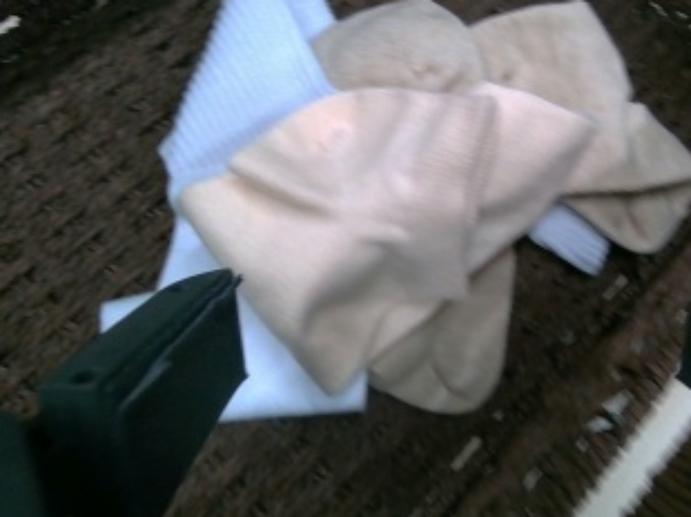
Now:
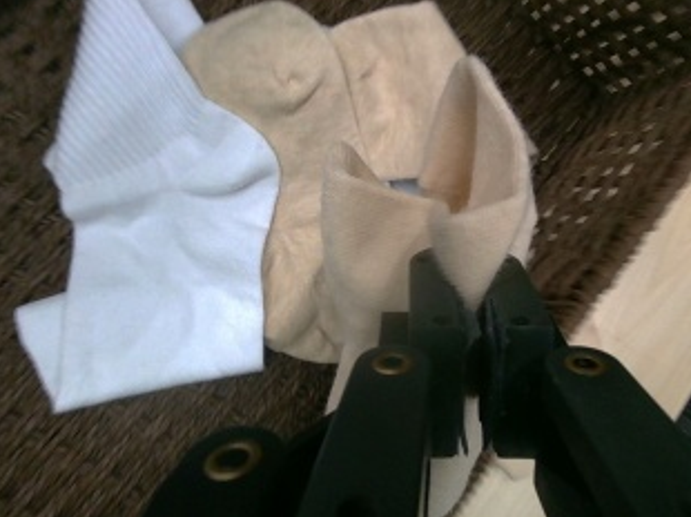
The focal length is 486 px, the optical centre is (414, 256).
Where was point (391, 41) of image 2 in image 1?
[537, 41]
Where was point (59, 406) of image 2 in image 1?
hidden
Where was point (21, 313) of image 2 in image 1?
[107, 308]
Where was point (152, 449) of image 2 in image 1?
[220, 496]
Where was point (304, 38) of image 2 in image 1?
[444, 30]
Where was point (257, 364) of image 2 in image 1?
[357, 403]
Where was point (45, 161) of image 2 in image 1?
[161, 149]
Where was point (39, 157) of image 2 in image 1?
[155, 147]
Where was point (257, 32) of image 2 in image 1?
[395, 22]
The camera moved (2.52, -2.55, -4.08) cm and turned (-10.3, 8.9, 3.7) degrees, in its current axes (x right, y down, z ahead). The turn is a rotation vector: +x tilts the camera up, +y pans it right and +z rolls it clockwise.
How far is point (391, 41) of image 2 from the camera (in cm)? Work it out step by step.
In image 1: (537, 41)
Lens distortion: small
Corrected for the turn = (537, 41) rotated by (10.3, -8.9, -3.7) degrees = (450, -72)
Parallax in y = -72 - 41 = -113 px
Pixels from centre = -72 - 256 = -328 px
Depth = (focal length × move down - pixels from centre × move ahead) / parallax = (486 × (-2.55) - (-328) × (-4.08)) / (-113) = (-1239.3 - 1338.24) / (-113) = -2577.54 / (-113) = 22.8 cm
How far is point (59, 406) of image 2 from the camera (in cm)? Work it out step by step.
In image 1: hidden, so can't triangulate
Depth ≈ 19.5 cm
